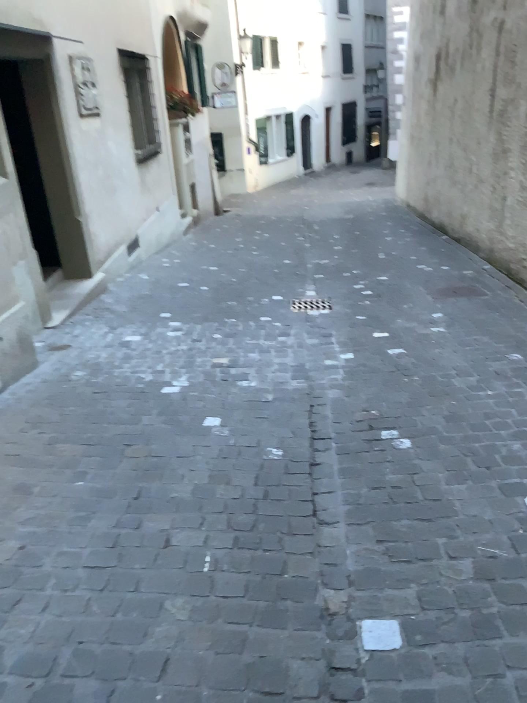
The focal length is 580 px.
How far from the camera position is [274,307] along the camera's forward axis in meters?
4.82

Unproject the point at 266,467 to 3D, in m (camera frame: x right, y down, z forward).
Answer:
(0.02, 0.53, 2.53)

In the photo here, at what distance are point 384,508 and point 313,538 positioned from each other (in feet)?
1.03

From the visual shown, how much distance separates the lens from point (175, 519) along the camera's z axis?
216 cm

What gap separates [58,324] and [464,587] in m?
3.73

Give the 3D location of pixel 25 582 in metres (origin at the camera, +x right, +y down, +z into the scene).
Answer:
(-0.75, 0.75, 1.84)

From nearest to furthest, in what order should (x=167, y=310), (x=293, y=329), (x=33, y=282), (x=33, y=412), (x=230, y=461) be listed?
1. (x=230, y=461)
2. (x=33, y=412)
3. (x=33, y=282)
4. (x=293, y=329)
5. (x=167, y=310)

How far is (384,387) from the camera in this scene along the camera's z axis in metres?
3.28

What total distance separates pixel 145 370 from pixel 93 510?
1574 millimetres

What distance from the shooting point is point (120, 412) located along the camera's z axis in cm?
308

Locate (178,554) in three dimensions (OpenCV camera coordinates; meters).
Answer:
(-0.28, 0.71, 1.96)

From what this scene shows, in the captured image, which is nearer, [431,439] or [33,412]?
[431,439]

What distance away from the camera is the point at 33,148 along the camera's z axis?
15.9ft

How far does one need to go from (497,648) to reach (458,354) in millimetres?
2461

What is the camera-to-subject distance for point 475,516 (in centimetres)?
206

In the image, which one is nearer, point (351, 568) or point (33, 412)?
point (351, 568)

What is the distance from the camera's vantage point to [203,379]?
3.54 metres

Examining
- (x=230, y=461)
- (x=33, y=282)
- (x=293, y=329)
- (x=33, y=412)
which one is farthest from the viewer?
(x=293, y=329)

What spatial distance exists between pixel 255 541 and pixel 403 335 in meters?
2.51

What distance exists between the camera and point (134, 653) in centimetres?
155

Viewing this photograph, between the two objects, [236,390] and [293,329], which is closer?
[236,390]

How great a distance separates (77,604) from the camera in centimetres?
174

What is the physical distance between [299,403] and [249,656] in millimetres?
1702
